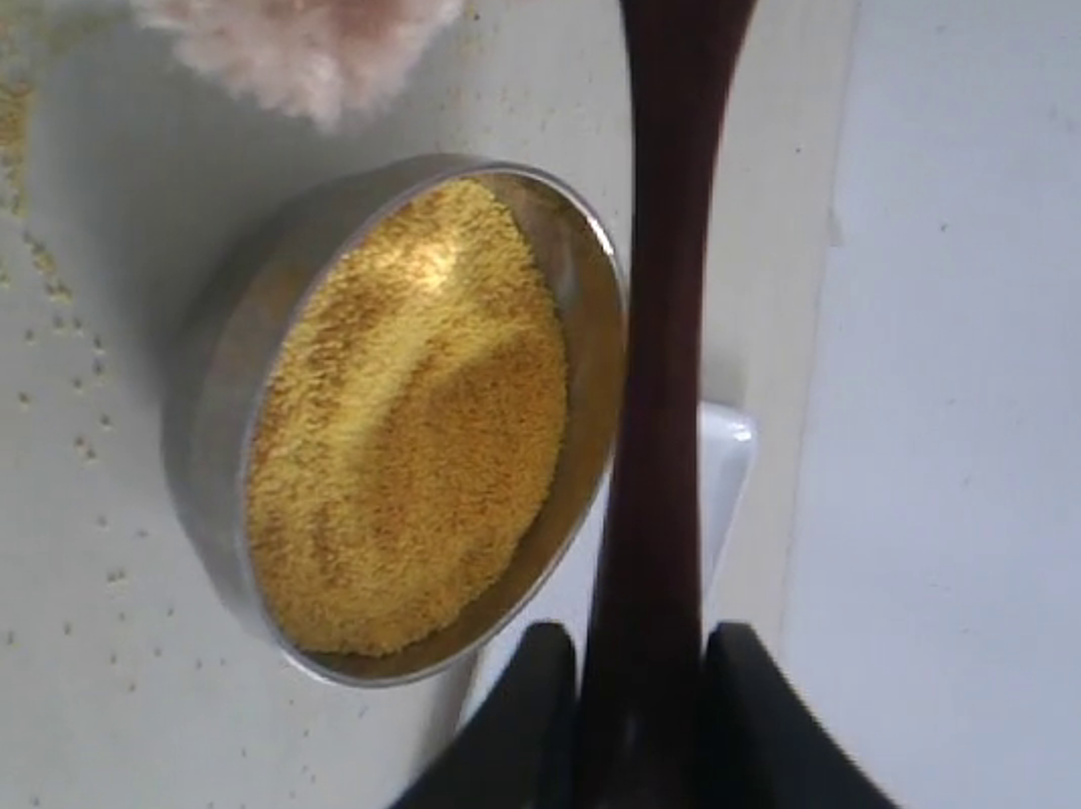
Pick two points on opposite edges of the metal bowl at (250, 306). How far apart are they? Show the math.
Real size ≈ 13.1 cm
Edges: (351, 685), (429, 157)
Apparent size = √((429 − 351)² + (685 − 157)²) = 534 px
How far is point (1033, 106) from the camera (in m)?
0.481
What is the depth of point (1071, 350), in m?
0.511
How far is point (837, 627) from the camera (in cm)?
67.4
